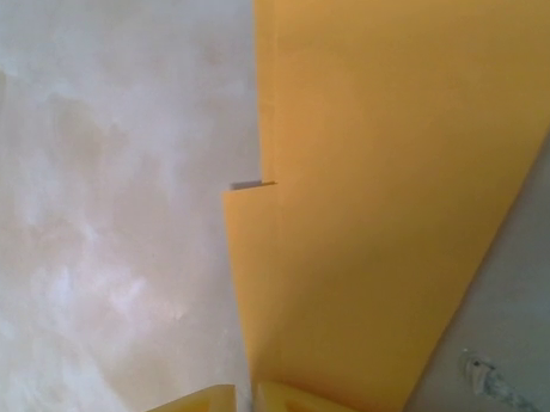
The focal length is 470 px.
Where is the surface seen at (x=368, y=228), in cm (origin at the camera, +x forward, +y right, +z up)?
(7.7, 1.5, -0.4)

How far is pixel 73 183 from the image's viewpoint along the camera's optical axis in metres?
0.119

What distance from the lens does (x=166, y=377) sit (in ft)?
0.347

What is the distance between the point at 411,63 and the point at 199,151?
44 mm

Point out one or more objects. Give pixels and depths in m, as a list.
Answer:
- paper [403,177]: 0.073 m

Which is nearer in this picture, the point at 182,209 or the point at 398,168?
the point at 398,168

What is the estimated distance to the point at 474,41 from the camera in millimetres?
67

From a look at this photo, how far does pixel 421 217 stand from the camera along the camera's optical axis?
2.86 inches

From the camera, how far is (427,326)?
7.3 cm

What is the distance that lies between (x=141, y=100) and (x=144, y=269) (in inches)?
1.50

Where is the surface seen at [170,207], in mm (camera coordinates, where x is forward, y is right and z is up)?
(101, -23, 0)

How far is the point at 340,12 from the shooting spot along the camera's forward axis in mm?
76

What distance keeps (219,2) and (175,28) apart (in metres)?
0.012

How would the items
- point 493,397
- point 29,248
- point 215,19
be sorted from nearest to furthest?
1. point 493,397
2. point 215,19
3. point 29,248

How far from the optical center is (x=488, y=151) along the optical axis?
0.220ft

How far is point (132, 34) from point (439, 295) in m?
0.082

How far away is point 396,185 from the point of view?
2.92 inches

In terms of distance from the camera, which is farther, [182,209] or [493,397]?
[182,209]
